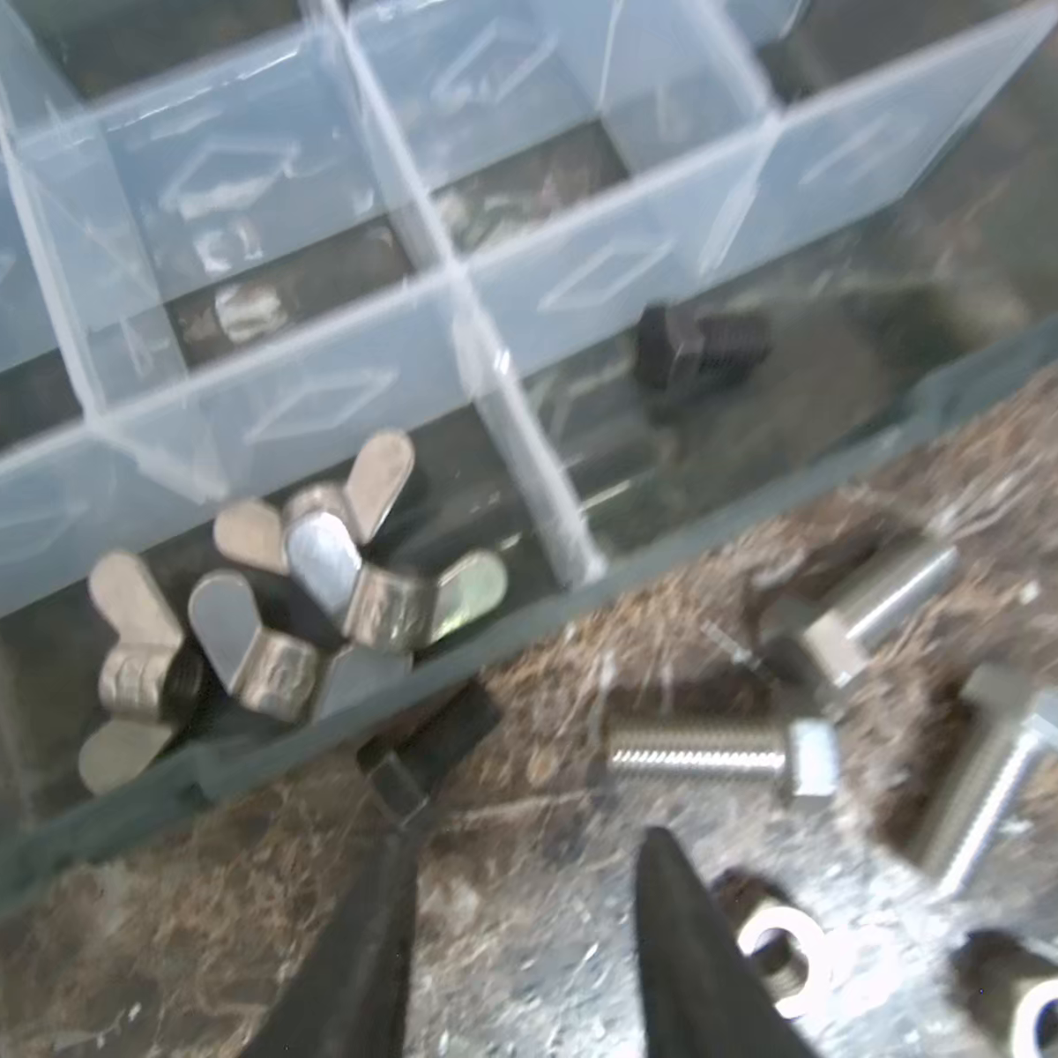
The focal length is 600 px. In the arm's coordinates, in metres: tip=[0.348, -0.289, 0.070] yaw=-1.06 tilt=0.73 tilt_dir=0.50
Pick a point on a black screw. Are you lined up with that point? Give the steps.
Black screw: pixel (691, 346)
Spot straight below the gripper: (521, 801)
Offset right in the picture: about 0.042 m
Offset up in the picture: about 0.102 m
Picture right, in the arm's axes = (cos(yaw), sin(yaw)) = (cos(-1.06), sin(-1.06)) = (0.489, -0.872)
Picture up, in the arm's axes = (-sin(yaw), cos(yaw)) = (0.872, 0.489)
Move = offset right * picture right + offset up * picture up = 0.042 * (0.489, -0.872) + 0.102 * (0.872, 0.489) = (0.109, 0.013) m
Target = tip + move = (0.348, -0.289) + (0.109, 0.013) = (0.457, -0.276) m
Distance to move = sqrt(0.109^2 + 0.013^2) = 0.110 m
Lined up (within 0.02 m)? 0.110 >= 0.02, so no
